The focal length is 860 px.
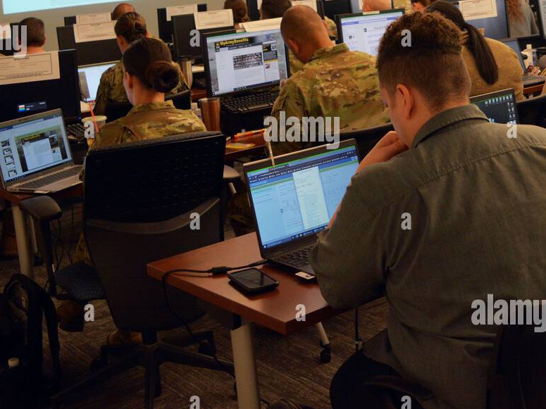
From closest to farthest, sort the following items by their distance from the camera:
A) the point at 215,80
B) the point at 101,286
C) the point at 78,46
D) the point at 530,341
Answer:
the point at 530,341, the point at 101,286, the point at 215,80, the point at 78,46

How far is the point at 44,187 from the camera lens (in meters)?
3.32

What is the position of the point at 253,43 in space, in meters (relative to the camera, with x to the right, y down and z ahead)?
(-0.11, -0.95, 5.05)

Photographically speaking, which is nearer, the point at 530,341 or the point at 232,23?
the point at 530,341

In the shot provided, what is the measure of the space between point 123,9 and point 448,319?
6.40 meters

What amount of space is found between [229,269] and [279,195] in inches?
9.0

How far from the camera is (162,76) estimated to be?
2.95 m

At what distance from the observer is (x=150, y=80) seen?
117 inches

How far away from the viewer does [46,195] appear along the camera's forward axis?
3.27 m

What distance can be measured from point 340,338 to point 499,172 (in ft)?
6.27

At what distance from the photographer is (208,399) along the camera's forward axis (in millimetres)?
2998

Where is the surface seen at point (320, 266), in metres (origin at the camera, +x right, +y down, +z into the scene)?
(0.09, 0.12, 1.69)

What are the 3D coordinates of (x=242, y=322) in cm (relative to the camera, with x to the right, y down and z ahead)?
(-7, 28, 211)

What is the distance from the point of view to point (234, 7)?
7158mm

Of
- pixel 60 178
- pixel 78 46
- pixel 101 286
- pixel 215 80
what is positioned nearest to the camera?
pixel 101 286

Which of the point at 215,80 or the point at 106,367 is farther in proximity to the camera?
the point at 215,80

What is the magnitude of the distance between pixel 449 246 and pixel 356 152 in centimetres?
84

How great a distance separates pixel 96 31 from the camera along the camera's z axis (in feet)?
19.3

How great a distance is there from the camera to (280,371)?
3149 mm

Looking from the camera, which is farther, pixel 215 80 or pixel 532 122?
pixel 215 80

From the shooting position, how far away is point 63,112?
4066mm

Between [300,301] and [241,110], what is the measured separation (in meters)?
2.97

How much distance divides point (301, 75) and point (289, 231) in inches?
54.2
